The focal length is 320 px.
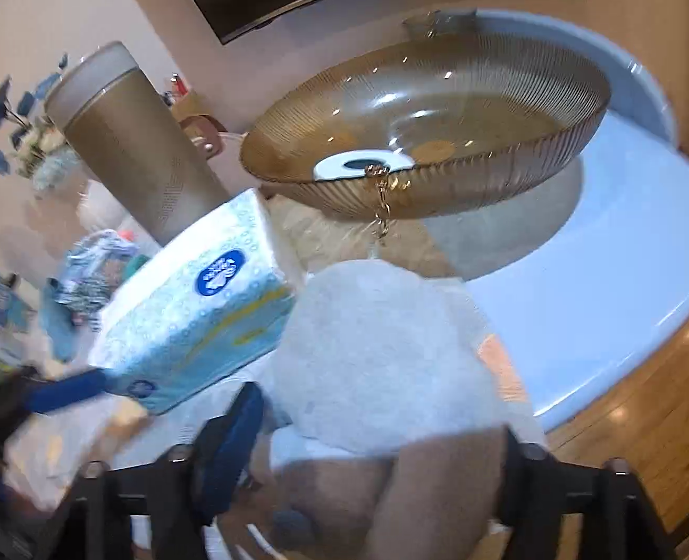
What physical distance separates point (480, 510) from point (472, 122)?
287 millimetres

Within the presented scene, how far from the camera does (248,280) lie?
13.8cm

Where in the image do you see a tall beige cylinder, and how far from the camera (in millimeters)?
[138, 157], 162 millimeters

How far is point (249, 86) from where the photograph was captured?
1.537 ft

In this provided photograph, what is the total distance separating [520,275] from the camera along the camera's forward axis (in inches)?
5.83

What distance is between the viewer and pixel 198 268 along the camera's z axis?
15.7cm

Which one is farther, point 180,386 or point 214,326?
point 180,386

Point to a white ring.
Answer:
[348, 164]

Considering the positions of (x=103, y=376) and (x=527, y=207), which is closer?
(x=103, y=376)

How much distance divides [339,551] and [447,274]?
0.14 metres

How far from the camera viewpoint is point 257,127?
0.784 ft

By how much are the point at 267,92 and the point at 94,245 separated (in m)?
0.37

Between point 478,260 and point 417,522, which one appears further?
point 478,260

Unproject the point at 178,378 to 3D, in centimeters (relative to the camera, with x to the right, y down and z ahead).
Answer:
(-9.3, 5.3, 15.8)

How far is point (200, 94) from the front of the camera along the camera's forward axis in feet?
1.47

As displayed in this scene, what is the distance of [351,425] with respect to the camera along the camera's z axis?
0.09m

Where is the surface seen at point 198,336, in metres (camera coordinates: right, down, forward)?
(-0.070, 0.026, 0.142)

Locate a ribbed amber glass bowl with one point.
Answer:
[454,178]

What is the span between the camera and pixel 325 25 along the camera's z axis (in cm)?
42.2

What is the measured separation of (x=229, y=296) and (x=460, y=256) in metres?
0.12
